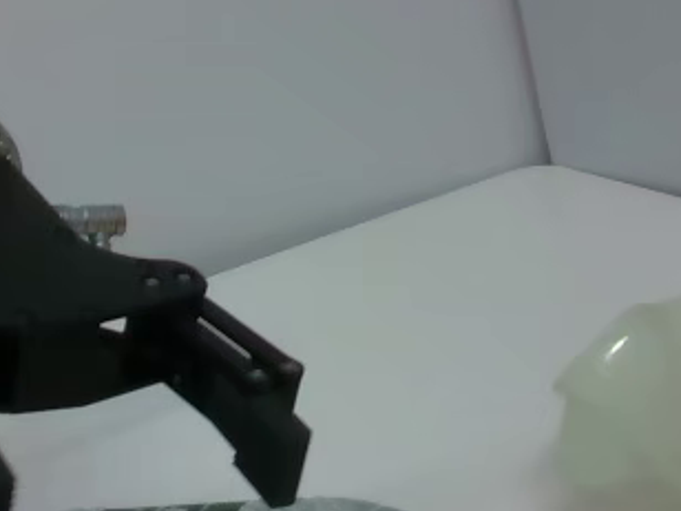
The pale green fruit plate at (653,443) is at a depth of 18.8 inches.
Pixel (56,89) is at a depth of 32.2 inches.
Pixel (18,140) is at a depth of 32.2 inches.
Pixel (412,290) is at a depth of 29.4 inches.
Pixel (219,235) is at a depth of 34.5 inches.
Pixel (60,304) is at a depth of 11.4 inches.
